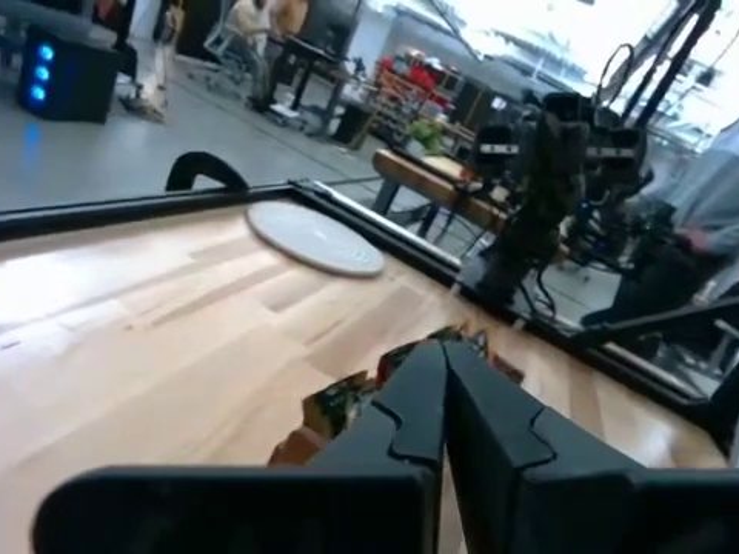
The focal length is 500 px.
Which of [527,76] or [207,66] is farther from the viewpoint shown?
[207,66]

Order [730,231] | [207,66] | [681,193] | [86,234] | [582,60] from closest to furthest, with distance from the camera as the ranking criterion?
[86,234], [730,231], [681,193], [582,60], [207,66]

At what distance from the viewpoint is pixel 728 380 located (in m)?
0.67

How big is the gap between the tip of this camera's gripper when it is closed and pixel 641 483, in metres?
0.07

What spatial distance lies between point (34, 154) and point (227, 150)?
1.68 meters

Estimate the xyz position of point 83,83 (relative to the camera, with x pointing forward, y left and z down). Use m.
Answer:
(3.256, 1.793, -1.218)

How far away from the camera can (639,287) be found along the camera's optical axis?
1846 mm

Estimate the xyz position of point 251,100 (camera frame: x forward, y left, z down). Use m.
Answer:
(5.216, 1.199, -1.810)

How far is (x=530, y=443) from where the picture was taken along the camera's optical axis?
2.43 inches

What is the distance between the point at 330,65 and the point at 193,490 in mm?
5432

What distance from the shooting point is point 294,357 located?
428mm

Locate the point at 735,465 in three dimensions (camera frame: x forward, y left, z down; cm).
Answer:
(59.4, -46.5, 24.0)

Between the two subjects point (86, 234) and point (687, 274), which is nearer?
point (86, 234)

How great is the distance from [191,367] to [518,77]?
4.81 m

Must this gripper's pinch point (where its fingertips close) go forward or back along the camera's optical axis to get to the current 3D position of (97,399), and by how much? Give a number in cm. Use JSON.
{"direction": "forward", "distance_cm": 19.7}

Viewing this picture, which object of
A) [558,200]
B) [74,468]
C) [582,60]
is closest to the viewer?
[74,468]

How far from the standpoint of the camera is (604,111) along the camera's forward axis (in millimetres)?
602

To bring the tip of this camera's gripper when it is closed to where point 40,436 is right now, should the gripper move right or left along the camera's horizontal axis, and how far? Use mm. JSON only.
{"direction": "left", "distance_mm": 188}

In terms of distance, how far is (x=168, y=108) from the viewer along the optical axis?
458.1 cm

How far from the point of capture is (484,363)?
0.09m

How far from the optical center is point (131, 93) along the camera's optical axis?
4.10 m

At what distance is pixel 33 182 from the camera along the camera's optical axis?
240.5 centimetres

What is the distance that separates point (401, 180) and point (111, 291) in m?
1.53

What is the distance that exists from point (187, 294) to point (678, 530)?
1.472 feet

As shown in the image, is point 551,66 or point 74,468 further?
point 551,66

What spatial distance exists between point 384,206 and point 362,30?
3.62 m

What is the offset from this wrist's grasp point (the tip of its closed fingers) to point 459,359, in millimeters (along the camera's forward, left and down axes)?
(-15, 1, -4)
